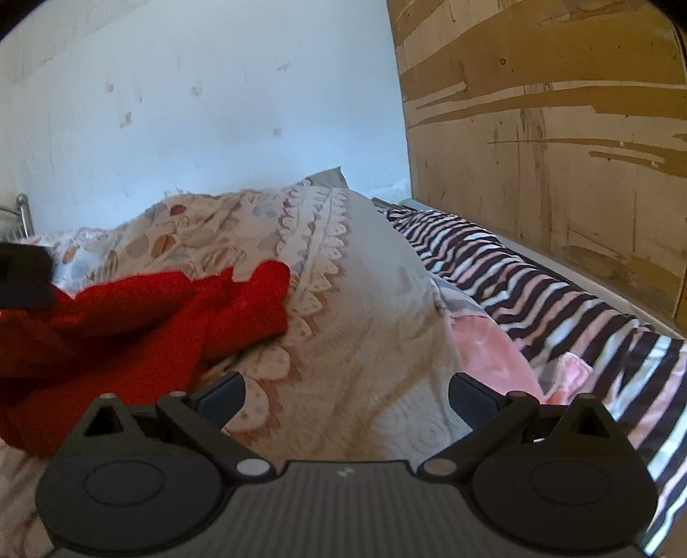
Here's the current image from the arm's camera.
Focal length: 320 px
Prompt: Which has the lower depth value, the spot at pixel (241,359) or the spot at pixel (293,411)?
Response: the spot at pixel (293,411)

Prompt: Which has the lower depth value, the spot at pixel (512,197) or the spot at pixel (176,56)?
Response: the spot at pixel (512,197)

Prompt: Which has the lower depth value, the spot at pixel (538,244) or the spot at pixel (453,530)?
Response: the spot at pixel (453,530)

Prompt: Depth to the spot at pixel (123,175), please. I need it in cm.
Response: 128.3 cm

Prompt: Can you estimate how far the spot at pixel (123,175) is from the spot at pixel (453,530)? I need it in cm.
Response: 185.8 cm

